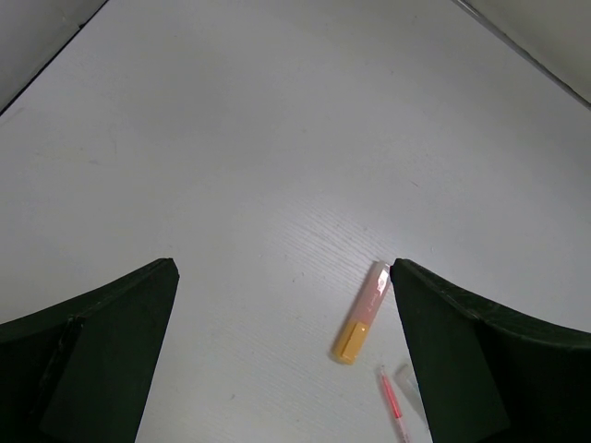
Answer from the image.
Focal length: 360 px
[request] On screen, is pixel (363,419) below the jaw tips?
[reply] yes
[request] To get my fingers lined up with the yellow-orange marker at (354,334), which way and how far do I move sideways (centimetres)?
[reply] 6.5 to the right
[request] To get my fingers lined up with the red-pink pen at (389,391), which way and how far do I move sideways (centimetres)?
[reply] 10.4 to the right
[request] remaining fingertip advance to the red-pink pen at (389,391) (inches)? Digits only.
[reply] 0.9
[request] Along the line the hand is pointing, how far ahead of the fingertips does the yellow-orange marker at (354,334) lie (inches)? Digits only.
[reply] 2.7
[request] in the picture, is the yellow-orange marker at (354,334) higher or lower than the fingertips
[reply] lower
